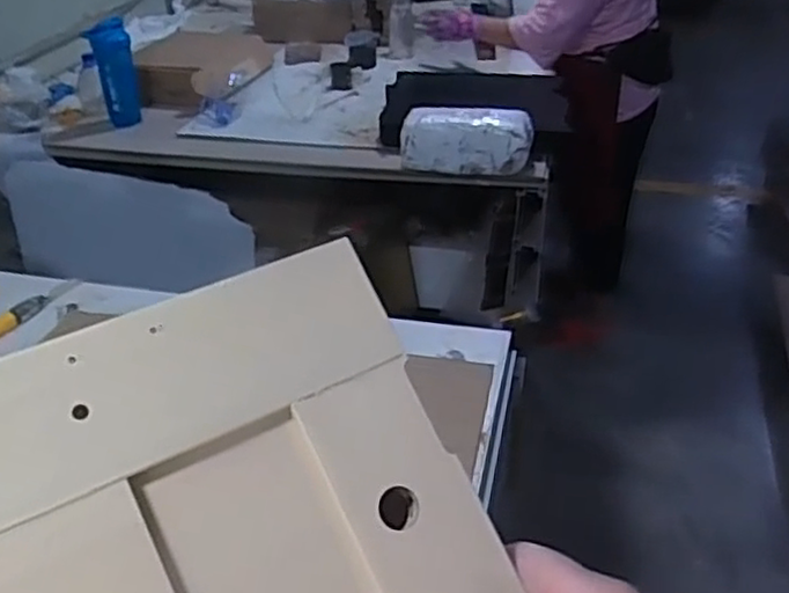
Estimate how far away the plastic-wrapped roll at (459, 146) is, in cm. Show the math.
Edge pixels: (400, 139), (533, 141)
Actual size ≈ 26.8 cm
Size in the image = √((533 - 400)² + (141 - 139)²) = 133 px
Focal length ≈ 770 px
Distance from the camera = focal length × actual size / size in the image = 770 × 26.8 / 133 = 155.2 cm
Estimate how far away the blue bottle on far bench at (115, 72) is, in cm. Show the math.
Edge pixels: (101, 21), (134, 124)
Actual size ≈ 25.1 cm
Size in the image = √((134 - 101)² + (124 - 21)²) = 108 px
Distance from the camera = focal length × actual size / size in the image = 770 × 25.1 / 108 = 179.0 cm
